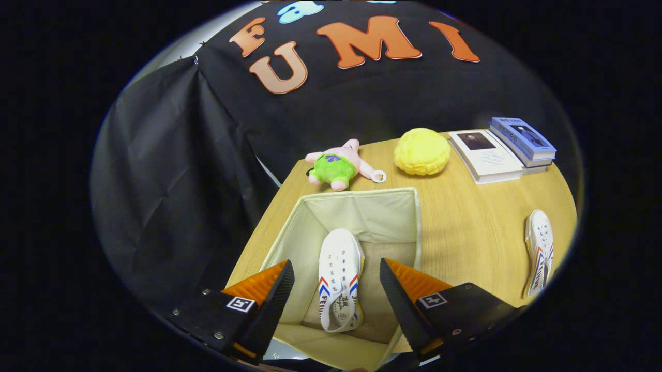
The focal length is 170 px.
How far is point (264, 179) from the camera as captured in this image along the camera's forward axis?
1.04 meters

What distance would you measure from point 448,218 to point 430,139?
0.23 metres

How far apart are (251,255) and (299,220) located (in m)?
0.31

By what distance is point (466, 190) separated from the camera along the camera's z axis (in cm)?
32.9

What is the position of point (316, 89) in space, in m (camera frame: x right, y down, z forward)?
(-0.087, -0.546, 0.636)

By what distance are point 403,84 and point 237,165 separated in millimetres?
976

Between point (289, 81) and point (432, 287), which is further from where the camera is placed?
point (289, 81)

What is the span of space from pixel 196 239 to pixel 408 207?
86.8 centimetres

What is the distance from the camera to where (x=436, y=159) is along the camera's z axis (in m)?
0.35

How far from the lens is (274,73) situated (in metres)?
0.59

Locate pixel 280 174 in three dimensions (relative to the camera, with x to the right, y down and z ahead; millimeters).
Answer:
(-376, -146, 1111)

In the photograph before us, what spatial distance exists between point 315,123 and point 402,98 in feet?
1.45

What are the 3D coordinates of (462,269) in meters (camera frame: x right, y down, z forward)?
(0.219, 0.151, 0.200)

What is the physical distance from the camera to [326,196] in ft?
0.89

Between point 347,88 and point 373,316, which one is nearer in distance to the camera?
point 373,316

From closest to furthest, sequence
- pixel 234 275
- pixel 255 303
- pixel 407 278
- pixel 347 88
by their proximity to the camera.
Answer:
pixel 255 303
pixel 407 278
pixel 234 275
pixel 347 88

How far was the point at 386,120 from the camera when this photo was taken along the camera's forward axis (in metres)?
0.68

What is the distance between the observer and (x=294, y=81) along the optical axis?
61.9 cm

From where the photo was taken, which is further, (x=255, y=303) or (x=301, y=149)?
(x=301, y=149)

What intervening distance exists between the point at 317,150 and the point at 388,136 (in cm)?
38.9

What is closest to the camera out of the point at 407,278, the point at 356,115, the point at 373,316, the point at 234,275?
the point at 407,278

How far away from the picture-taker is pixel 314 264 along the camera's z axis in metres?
0.29

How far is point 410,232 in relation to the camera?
266 millimetres
